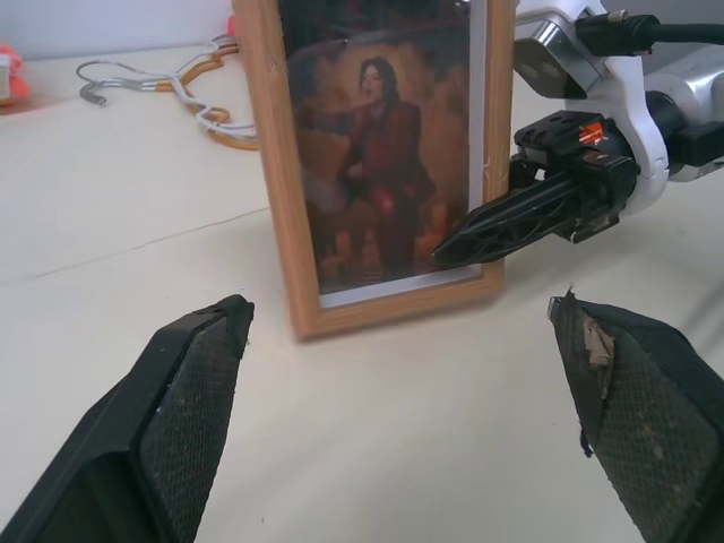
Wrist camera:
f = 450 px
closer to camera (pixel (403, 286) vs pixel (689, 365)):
pixel (689, 365)
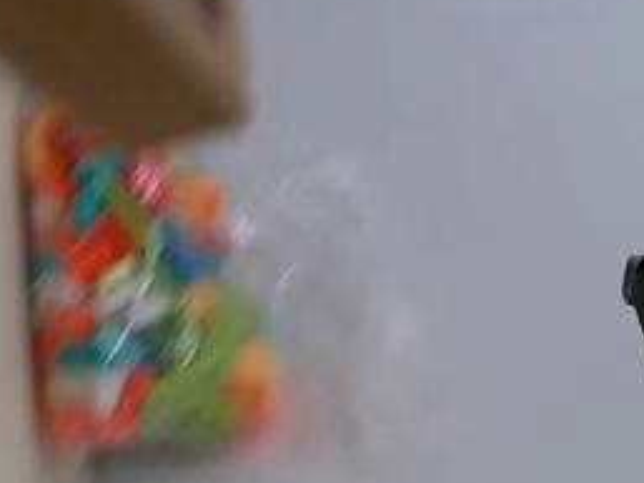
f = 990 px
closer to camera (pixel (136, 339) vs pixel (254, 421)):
pixel (136, 339)
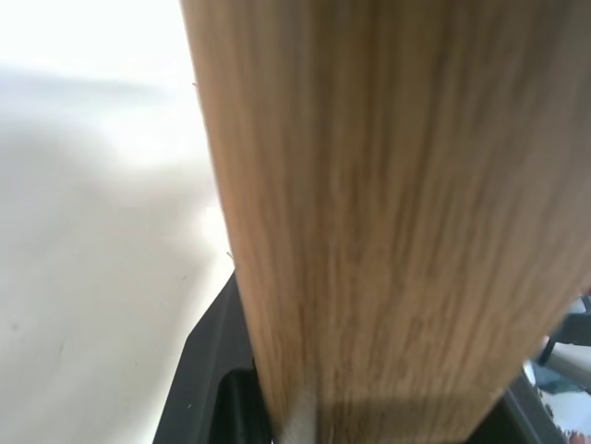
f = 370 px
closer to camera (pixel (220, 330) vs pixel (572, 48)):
pixel (572, 48)
